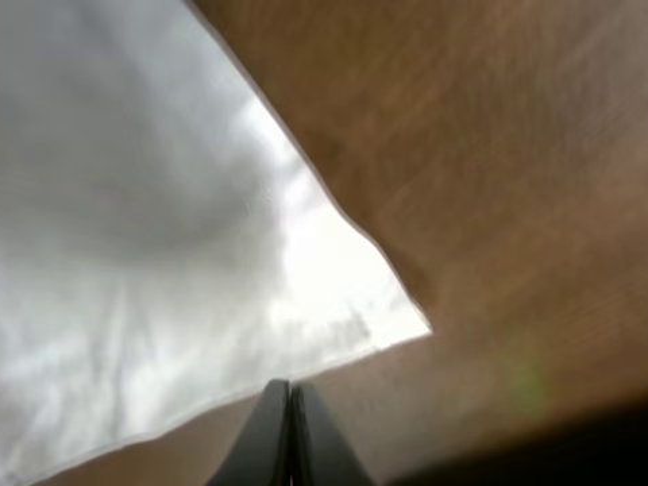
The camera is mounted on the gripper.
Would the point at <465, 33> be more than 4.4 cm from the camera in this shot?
yes
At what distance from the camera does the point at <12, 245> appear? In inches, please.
6.4 in, roughly.
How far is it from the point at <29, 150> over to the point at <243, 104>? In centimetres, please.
About 7.8 cm apart.
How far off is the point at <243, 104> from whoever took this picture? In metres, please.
The point at <243, 104> sits about 0.112 m away.
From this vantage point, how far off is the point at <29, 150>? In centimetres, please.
Depth: 13.3 cm.
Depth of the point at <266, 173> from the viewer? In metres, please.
Its depth is about 0.123 m.
